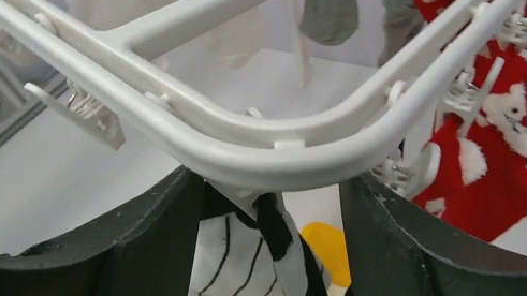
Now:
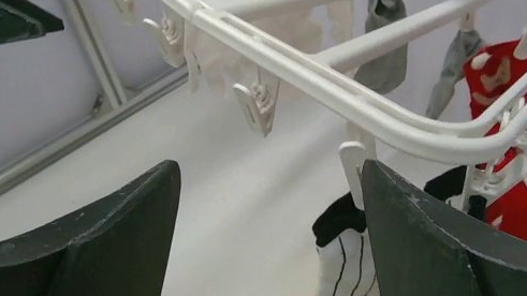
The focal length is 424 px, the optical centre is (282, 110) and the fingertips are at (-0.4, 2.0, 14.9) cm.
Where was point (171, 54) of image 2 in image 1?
[3, 50]
